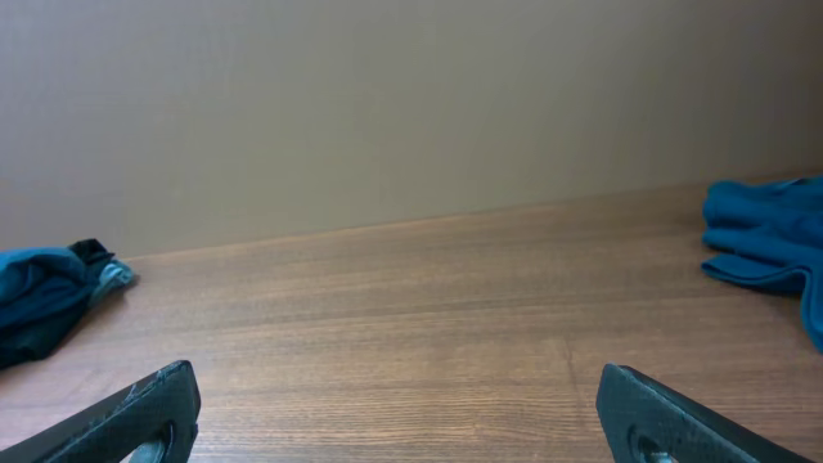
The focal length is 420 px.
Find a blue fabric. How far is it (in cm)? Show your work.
Pixel: (46, 281)
Edges: (48, 248), (48, 314)
Size in pixels = 314 − 248 = 66 px
Physical size ≈ 8.1 cm
Depth = focal length × physical size / size in pixels = 420 × 8.1 / 66 = 51.5 cm
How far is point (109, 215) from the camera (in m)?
0.683
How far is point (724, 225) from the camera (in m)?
0.433
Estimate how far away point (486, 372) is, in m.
0.338
